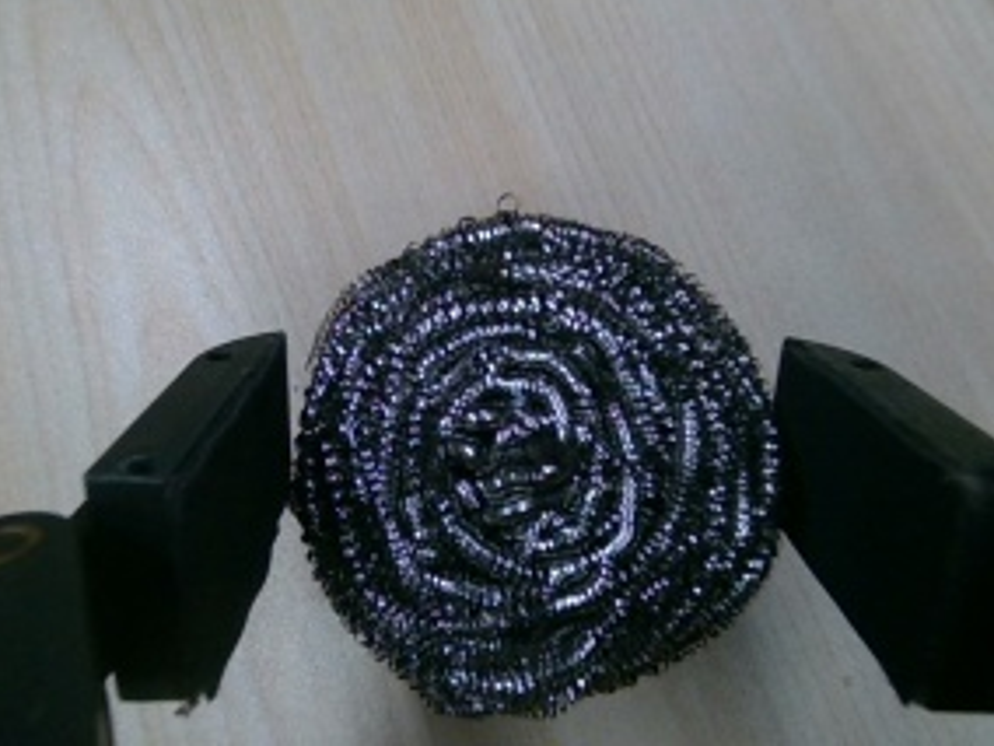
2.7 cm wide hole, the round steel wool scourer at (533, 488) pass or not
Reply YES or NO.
NO

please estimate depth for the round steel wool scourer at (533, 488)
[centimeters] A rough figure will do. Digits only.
8

